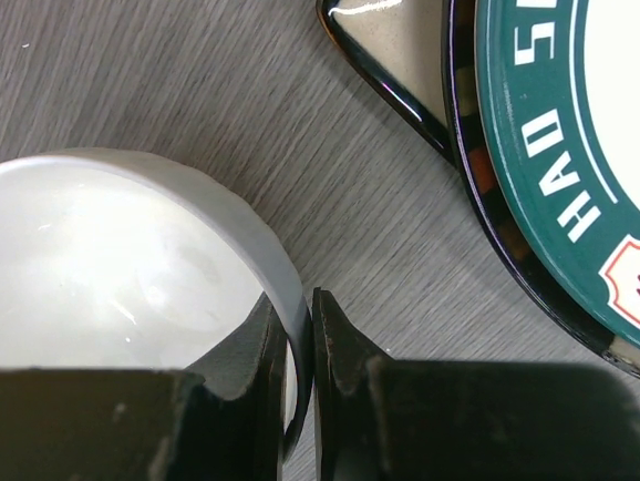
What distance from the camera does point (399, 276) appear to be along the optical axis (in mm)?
169

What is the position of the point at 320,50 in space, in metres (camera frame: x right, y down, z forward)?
(0.000, -0.063, 0.143)

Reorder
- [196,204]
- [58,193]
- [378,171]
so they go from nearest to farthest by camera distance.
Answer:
[196,204] → [58,193] → [378,171]

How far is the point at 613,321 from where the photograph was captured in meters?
0.115

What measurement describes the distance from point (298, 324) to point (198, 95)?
0.094 metres

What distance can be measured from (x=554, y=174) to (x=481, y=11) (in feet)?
0.143

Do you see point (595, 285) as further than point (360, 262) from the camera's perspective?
No

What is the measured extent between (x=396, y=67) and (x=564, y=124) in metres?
0.046

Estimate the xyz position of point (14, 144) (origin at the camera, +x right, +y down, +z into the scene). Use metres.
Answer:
(-0.127, -0.040, 0.176)

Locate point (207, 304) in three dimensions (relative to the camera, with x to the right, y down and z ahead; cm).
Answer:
(-4.3, 2.4, 16.3)

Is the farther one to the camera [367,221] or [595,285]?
[367,221]

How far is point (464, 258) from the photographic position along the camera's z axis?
0.162 meters

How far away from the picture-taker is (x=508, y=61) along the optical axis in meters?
0.101

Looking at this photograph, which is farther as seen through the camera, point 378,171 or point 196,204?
point 378,171

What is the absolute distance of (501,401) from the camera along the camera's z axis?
33mm

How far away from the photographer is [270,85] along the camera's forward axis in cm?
15.0

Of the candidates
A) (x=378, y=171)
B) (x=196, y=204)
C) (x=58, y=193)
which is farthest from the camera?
(x=378, y=171)

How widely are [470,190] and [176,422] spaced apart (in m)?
0.104

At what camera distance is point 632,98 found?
0.363 ft

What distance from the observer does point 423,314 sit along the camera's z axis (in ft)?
0.566

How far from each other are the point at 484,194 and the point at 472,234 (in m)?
0.044

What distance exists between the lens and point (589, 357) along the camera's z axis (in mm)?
167

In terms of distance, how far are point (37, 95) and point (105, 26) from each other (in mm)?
42
